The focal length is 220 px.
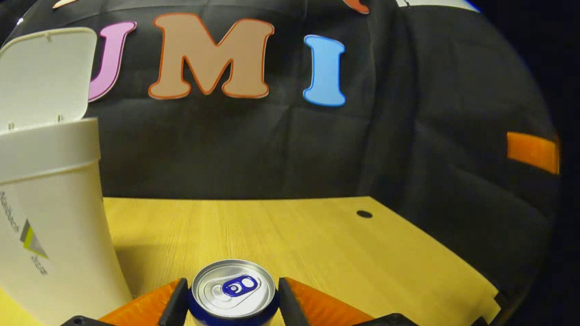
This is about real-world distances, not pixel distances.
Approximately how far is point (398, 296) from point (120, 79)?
2.770 feet

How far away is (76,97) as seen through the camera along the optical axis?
7.20 inches

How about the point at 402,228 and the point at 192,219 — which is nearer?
the point at 192,219

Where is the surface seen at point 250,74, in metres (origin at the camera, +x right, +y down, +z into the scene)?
(-0.092, -0.274, 0.537)

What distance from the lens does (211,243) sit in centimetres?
37.9

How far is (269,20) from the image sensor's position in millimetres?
500

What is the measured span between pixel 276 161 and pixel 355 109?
0.317m

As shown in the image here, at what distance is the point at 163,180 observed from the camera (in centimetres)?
53.2

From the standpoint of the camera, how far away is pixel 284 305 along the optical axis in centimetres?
10.6

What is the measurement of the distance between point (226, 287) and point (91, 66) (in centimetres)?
37.0

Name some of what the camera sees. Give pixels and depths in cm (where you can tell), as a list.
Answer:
- pop can (233,305): 9.5 cm
- desktop (317,241): 44.7 cm
- garbage bin (34,221)

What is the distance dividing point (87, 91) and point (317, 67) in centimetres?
57.8

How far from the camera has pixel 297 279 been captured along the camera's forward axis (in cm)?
31.4

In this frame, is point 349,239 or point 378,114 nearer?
point 349,239

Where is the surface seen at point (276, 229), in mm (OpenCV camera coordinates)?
(-28, 174, 477)

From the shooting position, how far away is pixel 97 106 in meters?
0.396

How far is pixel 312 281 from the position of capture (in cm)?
31.5

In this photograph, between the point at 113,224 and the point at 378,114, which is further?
the point at 378,114
